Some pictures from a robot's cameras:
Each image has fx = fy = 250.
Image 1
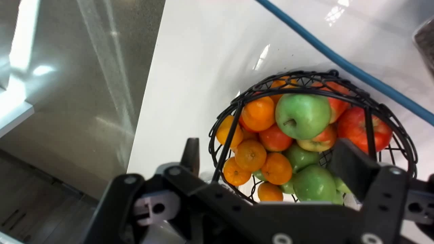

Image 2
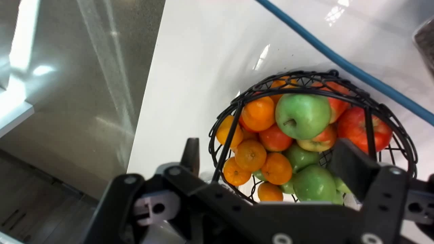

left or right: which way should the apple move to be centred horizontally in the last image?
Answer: Left.
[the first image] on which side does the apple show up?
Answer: Right.
